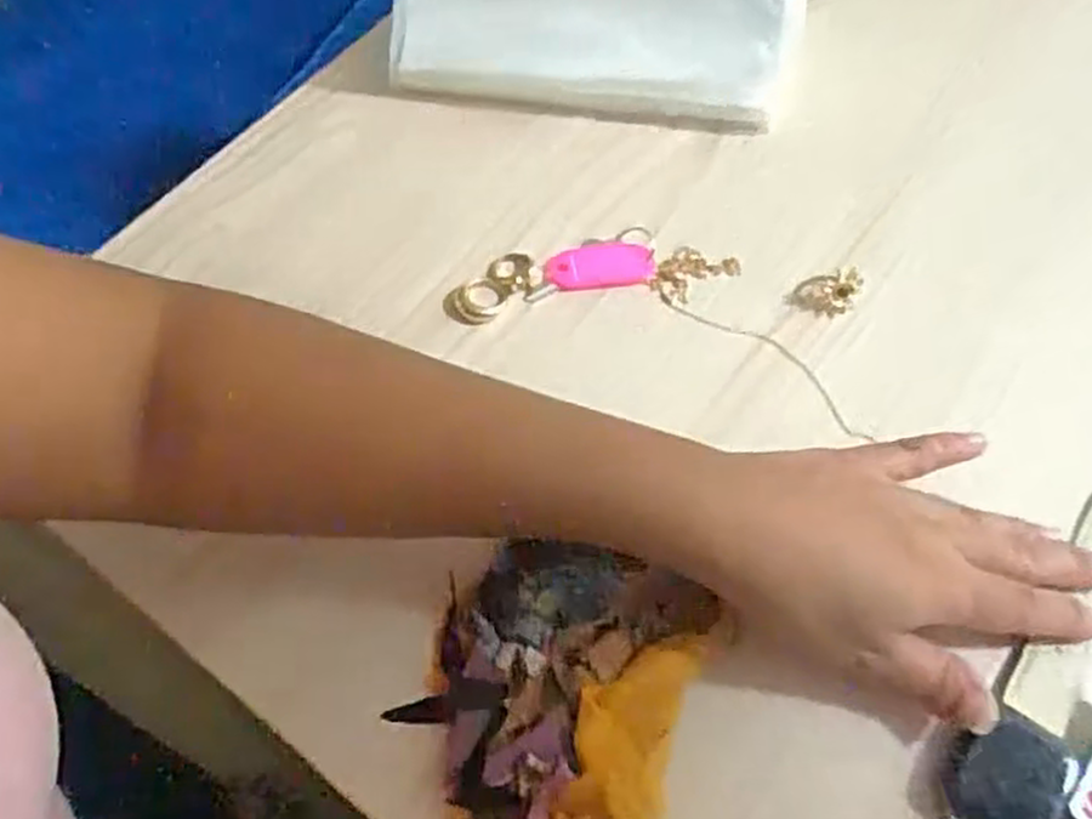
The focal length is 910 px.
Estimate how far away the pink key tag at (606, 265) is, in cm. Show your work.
Edge pixels: (542, 272), (654, 260)
Physical size ≈ 5.3 cm
Size in the image = sqrt((654 - 542)^2 + (272 - 260)^2) = 113 px
Depth = focal length * physical size / size in the image = 910 * 5.3 / 113 = 42.7 cm
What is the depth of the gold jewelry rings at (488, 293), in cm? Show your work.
Edge pixels: (447, 315), (539, 265)
Physical size ≈ 4.9 cm
Size in the image = sqrt((539 - 447)^2 + (315 - 265)^2) = 105 px
Depth = focal length * physical size / size in the image = 910 * 4.9 / 105 = 42.5 cm
